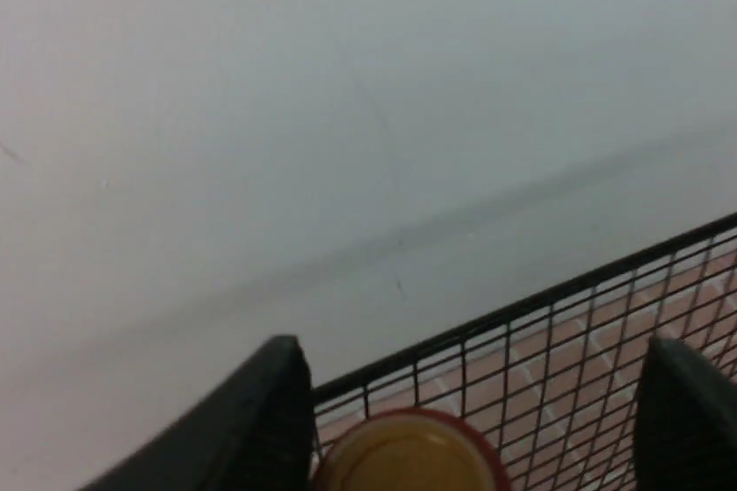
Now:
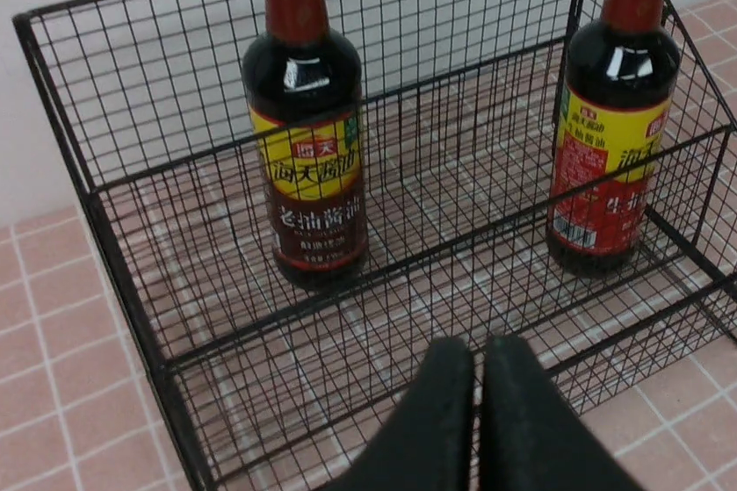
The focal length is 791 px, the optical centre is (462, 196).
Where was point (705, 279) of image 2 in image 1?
out of view
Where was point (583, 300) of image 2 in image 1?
out of view
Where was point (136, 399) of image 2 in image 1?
out of view
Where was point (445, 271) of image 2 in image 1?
out of view
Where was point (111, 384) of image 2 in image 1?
out of view
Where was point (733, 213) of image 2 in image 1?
out of view
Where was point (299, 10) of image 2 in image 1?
out of view
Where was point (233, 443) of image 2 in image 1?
out of view
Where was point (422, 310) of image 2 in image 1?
out of view
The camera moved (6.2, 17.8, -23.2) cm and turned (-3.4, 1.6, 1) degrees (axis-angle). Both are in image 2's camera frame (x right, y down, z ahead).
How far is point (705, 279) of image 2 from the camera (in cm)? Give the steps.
Match in image 1: out of view, so can't triangulate
Depth ~ 61.0 cm
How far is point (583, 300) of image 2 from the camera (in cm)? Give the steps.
Match in image 1: out of view, so can't triangulate
Depth ~ 57.3 cm
